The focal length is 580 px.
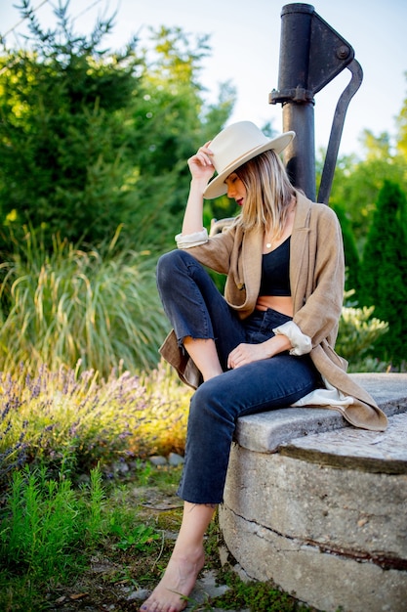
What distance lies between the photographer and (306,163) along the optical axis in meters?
2.83

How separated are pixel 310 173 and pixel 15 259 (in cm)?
407

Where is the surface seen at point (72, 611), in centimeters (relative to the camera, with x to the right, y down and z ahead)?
(-43, 101, 192)

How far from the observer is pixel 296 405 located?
7.57 feet

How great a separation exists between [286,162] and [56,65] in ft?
17.3

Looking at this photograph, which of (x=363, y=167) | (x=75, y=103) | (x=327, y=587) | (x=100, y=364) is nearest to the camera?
(x=327, y=587)

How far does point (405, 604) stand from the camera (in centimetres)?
176

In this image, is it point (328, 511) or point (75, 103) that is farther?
point (75, 103)

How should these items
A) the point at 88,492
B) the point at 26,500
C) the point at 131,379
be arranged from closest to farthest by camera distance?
1. the point at 26,500
2. the point at 88,492
3. the point at 131,379

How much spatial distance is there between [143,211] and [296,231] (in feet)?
17.6

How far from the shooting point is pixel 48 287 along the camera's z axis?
5348 millimetres

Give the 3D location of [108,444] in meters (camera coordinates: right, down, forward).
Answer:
(-0.53, 0.78, 3.25)

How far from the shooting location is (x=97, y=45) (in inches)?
287

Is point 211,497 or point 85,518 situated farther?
point 85,518

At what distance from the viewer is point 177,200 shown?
10.4 meters

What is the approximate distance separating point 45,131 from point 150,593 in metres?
5.81

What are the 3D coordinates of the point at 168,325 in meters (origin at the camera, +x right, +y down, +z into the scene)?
(-0.34, 0.18, 5.59)

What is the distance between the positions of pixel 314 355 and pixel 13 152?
5.42 meters

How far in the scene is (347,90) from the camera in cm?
276

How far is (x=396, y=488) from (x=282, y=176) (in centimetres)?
138

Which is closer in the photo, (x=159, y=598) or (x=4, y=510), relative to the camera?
(x=159, y=598)

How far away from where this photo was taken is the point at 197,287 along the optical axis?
7.79 ft

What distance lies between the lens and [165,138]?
37.3 ft
